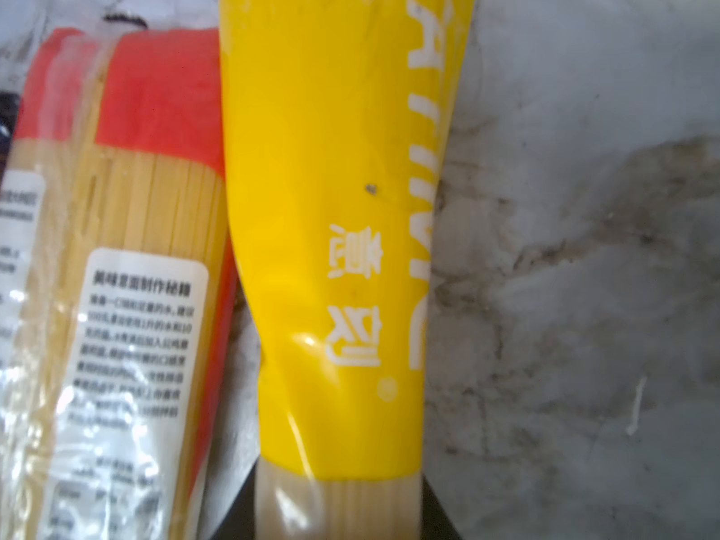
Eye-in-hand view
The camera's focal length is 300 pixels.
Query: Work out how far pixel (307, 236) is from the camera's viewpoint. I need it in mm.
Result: approximately 68 mm
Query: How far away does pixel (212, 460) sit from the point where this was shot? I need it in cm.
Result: approximately 10.9 cm
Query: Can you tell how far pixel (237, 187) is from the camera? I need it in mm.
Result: approximately 76 mm
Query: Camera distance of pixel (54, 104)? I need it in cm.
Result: approximately 8.6 cm
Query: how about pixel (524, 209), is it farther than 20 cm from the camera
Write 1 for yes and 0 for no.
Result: 0
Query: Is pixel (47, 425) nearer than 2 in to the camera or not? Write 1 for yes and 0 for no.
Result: 0
